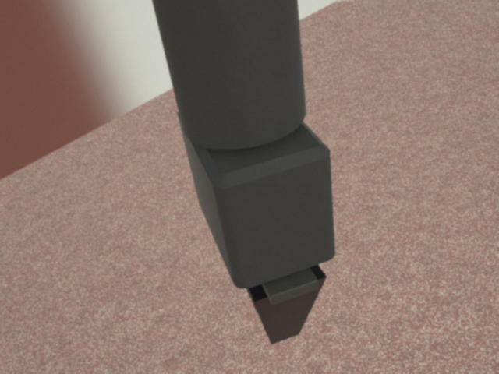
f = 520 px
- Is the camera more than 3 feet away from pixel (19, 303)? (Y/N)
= Y
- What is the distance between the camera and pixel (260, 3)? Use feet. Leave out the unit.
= 0.6
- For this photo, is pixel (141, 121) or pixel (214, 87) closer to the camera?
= pixel (214, 87)
